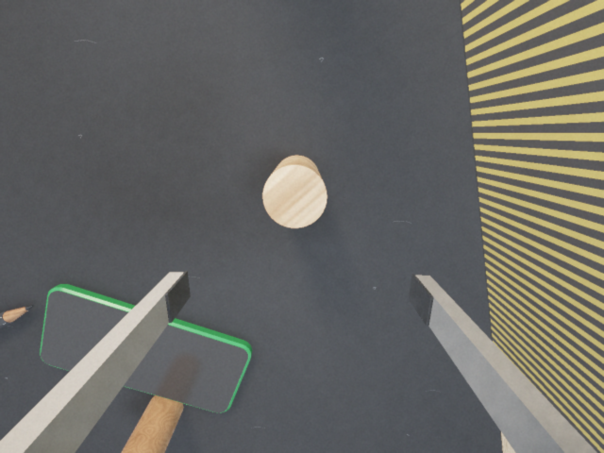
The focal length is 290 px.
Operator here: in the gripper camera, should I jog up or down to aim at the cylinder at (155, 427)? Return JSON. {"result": "down"}
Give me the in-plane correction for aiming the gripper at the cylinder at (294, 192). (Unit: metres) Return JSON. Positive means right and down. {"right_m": -0.002, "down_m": -0.033}
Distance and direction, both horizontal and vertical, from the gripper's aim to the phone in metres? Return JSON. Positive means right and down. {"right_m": -0.107, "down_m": 0.118}
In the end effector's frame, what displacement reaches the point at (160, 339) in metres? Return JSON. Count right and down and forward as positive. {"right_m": -0.109, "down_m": 0.092, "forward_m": 0.084}
